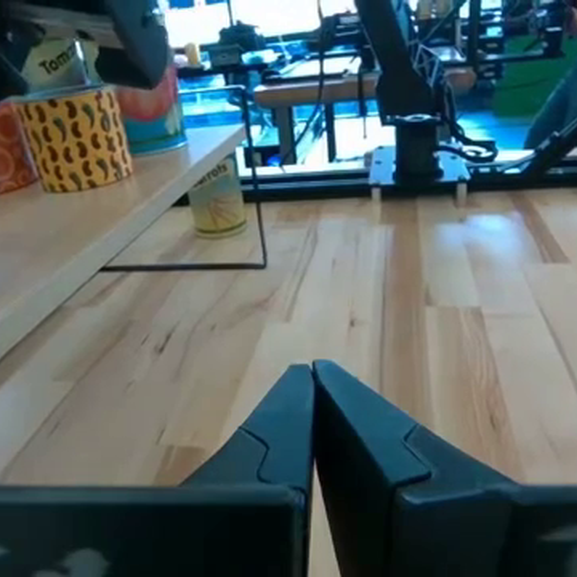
1. Compared with panning left, does panning the camera right carry more or less chance of the small tin at x=153, y=111 blocking the middle of the view?
Less.
2. Should a person facing the camera turn right to look at the small tin at x=153, y=111?
Yes.
